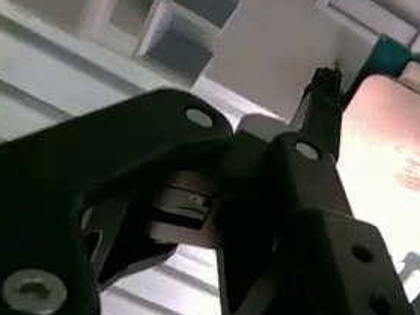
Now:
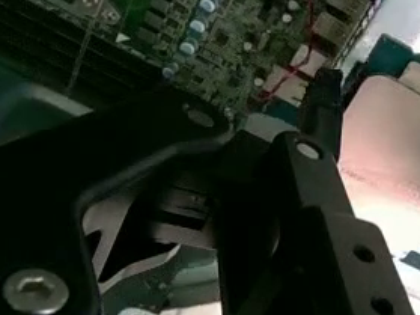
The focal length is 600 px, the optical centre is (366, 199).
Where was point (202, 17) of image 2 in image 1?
out of view
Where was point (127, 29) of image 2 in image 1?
out of view
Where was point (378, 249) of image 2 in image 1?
on the gripper
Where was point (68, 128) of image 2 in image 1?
on the gripper
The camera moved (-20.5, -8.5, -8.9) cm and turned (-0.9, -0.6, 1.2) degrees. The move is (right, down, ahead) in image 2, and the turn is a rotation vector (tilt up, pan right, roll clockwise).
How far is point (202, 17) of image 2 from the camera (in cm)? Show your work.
Match in image 1: out of view, so can't triangulate
Estimated depth ≈ 33.2 cm
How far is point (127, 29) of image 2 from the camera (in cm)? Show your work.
Match in image 1: out of view, so can't triangulate
Estimated depth ≈ 33.7 cm
